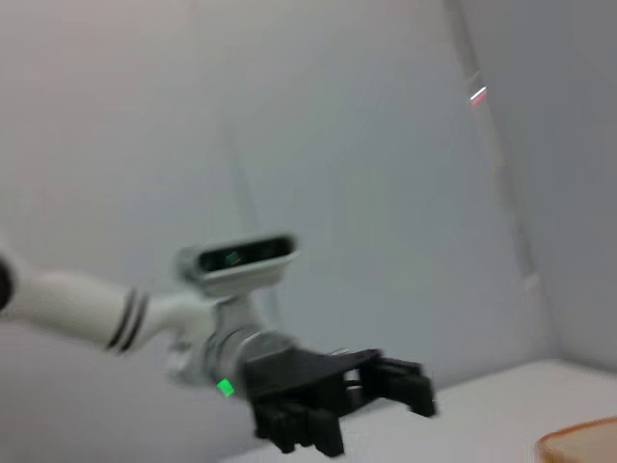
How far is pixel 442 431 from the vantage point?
2.367 ft

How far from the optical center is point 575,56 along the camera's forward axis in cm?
68.4

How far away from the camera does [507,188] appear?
0.902 metres

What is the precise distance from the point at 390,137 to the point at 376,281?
21.5 centimetres

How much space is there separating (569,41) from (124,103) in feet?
1.869

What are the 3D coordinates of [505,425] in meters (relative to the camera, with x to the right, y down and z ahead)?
(0.226, 0.229, 0.698)

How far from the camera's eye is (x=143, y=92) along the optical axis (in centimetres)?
80.8

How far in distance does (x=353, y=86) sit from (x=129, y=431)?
575 mm

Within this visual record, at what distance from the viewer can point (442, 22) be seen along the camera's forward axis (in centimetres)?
88.7

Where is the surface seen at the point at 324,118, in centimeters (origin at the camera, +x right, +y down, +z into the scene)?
(1.4, -16.8, 85.3)

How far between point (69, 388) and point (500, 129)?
709 mm

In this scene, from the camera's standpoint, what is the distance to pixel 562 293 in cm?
86.9

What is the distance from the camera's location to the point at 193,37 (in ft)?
2.696

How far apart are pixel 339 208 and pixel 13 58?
1.588ft

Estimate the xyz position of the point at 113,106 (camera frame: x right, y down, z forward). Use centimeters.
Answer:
(-27.5, -17.2, 80.1)

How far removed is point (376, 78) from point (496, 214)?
0.274m

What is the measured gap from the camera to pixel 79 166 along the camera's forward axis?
2.598 ft

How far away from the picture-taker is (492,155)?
897 millimetres
